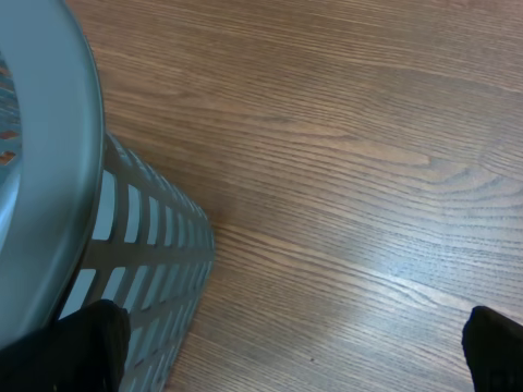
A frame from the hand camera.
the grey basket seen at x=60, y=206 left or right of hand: left
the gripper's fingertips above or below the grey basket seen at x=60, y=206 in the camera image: below
